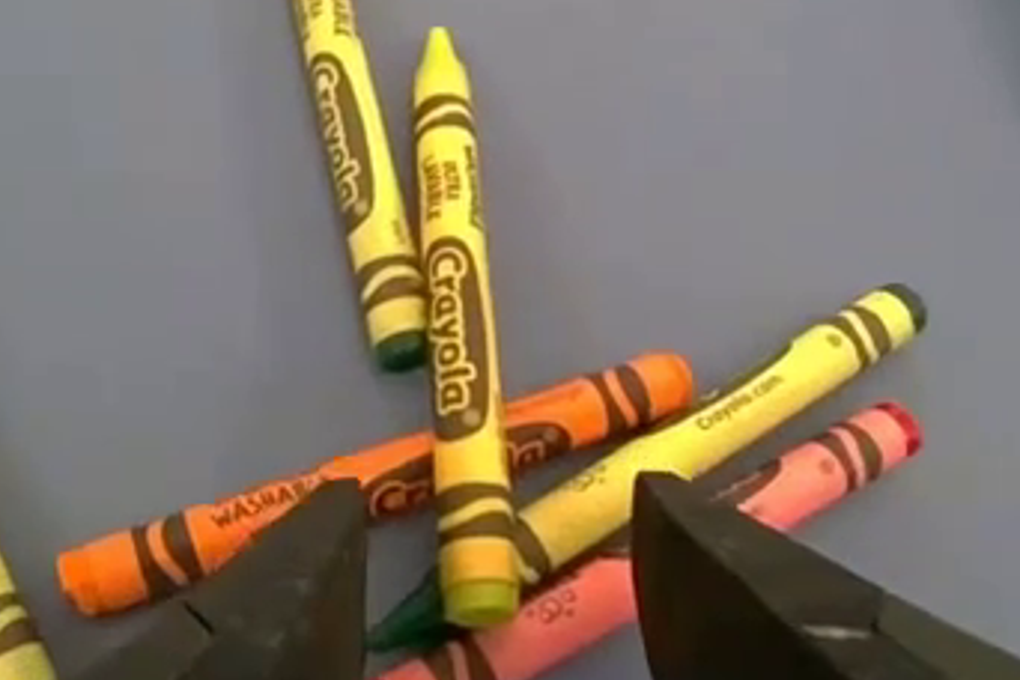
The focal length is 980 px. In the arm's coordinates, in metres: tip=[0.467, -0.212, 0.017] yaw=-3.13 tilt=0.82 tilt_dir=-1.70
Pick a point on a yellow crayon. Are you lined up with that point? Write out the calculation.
Yellow crayon: at (454, 326)
Spot straight below the gripper: (492, 544)
Offset right in the image ≈ -0.004 m
Offset up in the image ≈ 0.028 m
Image right, in the arm's axes = (cos(yaw), sin(yaw)) = (cos(-3.13), sin(-3.13)) = (-1.000, -0.012)
Image up, in the arm's axes = (-sin(yaw), cos(yaw)) = (0.012, -1.000)
Move = offset right × image right + offset up × image up = -0.004 × (-1.000, -0.012) + 0.028 × (0.012, -1.000) = (0.004, -0.028) m
Target = tip + move = (0.467, -0.212) + (0.004, -0.028) = (0.471, -0.240) m
Distance to move = √(0.004² + (-0.028)²) = 0.028 m
Lined up (within 0.02 m)? 0.028 ≥ 0.02, so no
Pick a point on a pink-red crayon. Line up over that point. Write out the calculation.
Pink-red crayon: at (574, 618)
Spot straight below the gripper: (492, 544)
Offset right in the image ≈ 0.011 m
Offset up in the image ≈ -0.007 m
Image right, in the arm's axes = (cos(yaw), sin(yaw)) = (cos(-3.13), sin(-3.13)) = (-1.000, -0.012)
Image up, in the arm's axes = (-sin(yaw), cos(yaw)) = (0.012, -1.000)
Move = offset right × image right + offset up × image up = 0.011 × (-1.000, -0.012) + (-0.007) × (0.012, -1.000) = (-0.011, 0.007) m
Target = tip + move = (0.467, -0.212) + (-0.011, 0.007) = (0.456, -0.205) m
Distance to move = √((-0.011)² + 0.007²) = 0.013 m
Already lined up (within 0.02 m)? 0.013 < 0.02, so yes
